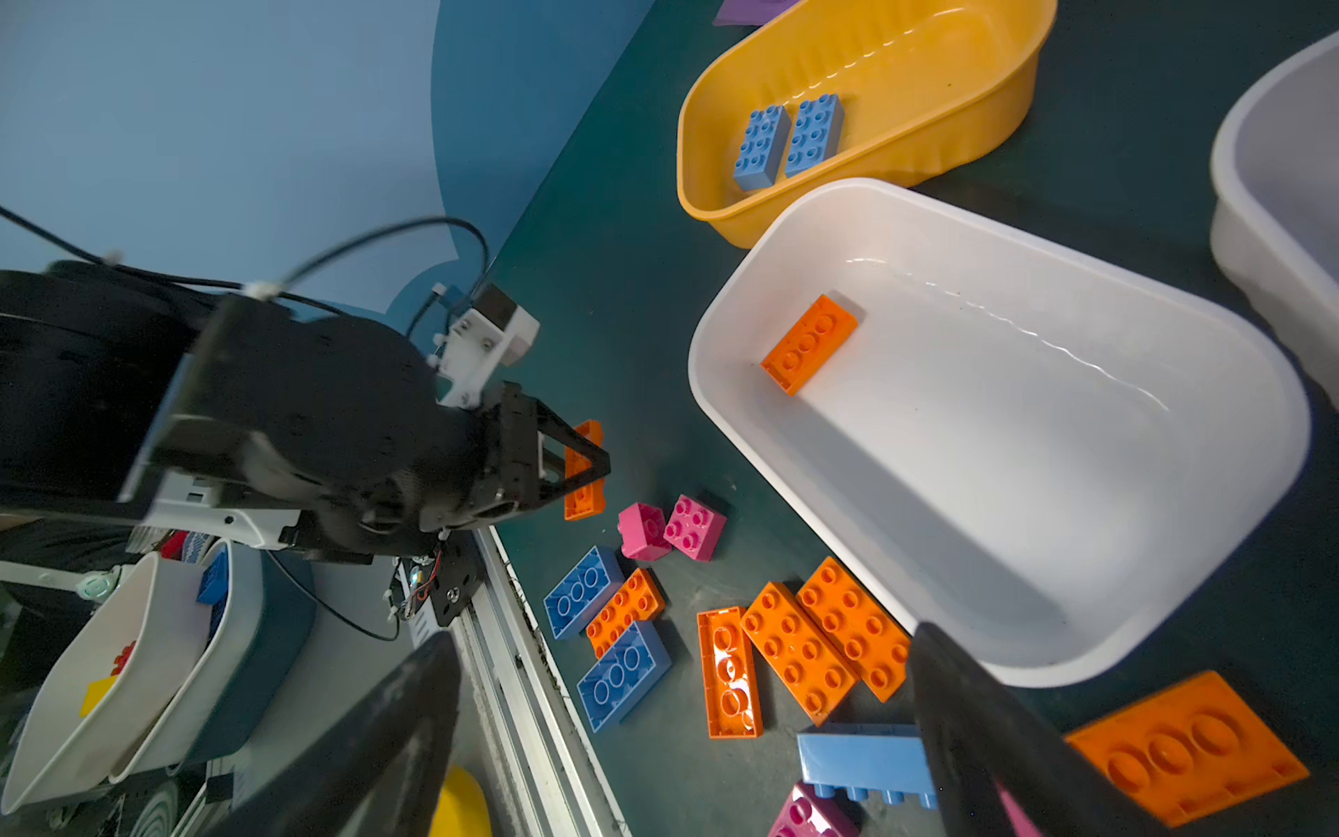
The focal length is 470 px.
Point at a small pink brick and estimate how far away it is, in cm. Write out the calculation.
Pixel: (694, 527)
Endpoints: (670, 517), (717, 541)
Apparent size = sqrt((717 - 670)^2 + (541 - 517)^2) = 53 px
True size: about 3.7 cm
Distance from the camera = focal length * true size / apparent size = 470 * 3.7 / 53 = 32.8 cm
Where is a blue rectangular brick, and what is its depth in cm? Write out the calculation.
Pixel: (625, 672)
Endpoints: (586, 715), (658, 637)
Apparent size = sqrt((658 - 586)^2 + (715 - 637)^2) = 106 px
True size: about 7.3 cm
Distance from the camera = focal length * true size / apparent size = 470 * 7.3 / 106 = 32.4 cm
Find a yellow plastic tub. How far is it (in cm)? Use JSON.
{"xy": [927, 68], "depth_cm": 35.2}
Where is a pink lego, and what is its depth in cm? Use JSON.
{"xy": [806, 809], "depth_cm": 23.3}
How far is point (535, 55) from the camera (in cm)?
61.6
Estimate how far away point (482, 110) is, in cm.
61.4
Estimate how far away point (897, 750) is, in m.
0.213
